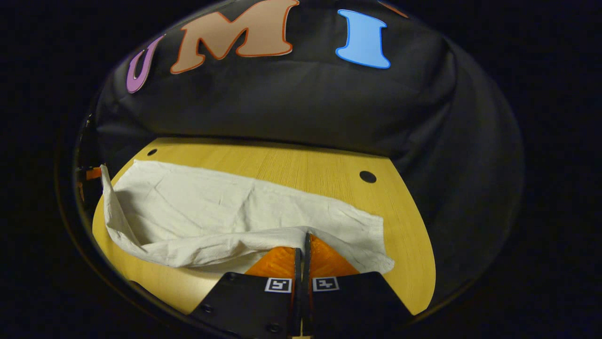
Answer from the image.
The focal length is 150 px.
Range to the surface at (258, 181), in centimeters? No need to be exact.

35 centimeters

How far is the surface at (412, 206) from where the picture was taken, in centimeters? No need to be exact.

33 centimeters

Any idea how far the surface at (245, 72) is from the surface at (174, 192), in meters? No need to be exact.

0.39 meters

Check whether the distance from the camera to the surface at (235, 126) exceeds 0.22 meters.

yep

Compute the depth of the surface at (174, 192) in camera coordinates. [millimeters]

274 millimeters

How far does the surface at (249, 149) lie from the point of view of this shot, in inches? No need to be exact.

18 inches

